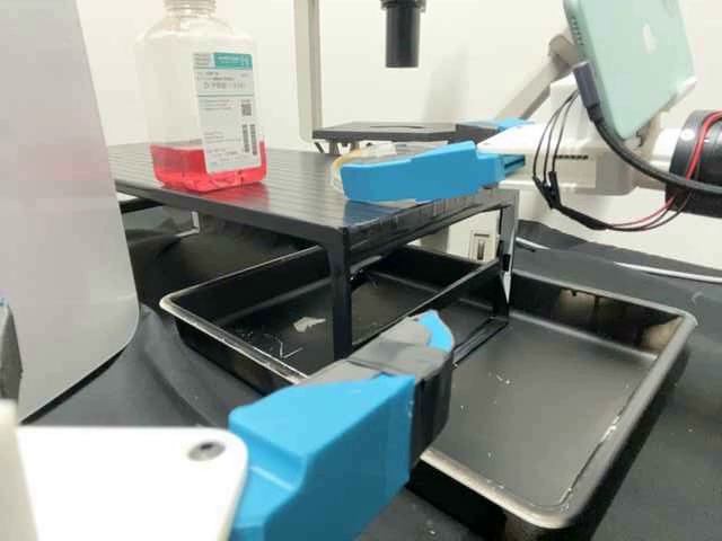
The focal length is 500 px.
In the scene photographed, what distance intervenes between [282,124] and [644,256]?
0.707 m

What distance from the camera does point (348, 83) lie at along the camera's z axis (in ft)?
3.006

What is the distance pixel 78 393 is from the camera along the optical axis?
40.0 centimetres

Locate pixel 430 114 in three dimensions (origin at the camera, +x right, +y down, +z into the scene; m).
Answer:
(0.117, -0.258, 0.827)

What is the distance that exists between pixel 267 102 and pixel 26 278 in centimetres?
77.9

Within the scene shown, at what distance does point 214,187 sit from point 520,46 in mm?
523

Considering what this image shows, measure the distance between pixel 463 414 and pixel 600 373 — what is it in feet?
0.419

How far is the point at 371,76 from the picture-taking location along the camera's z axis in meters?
0.878

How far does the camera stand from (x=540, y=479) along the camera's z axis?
30.7 cm

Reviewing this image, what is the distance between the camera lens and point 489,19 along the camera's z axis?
0.726 meters

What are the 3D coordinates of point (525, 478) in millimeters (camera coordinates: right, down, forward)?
(101, 125, 308)

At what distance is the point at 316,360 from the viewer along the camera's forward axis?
1.434 feet

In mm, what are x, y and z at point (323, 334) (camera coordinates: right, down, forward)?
(-34, 59, 481)

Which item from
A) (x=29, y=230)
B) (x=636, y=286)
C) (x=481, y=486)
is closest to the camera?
(x=481, y=486)

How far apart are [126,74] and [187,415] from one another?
92.7 centimetres

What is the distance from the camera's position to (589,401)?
0.374 meters

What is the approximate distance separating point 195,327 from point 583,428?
12.14 inches

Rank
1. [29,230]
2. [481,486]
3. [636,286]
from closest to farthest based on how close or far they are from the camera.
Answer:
1. [481,486]
2. [29,230]
3. [636,286]

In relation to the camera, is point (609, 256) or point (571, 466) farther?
point (609, 256)

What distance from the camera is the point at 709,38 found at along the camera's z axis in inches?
23.64

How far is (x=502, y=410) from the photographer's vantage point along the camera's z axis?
1.201 ft
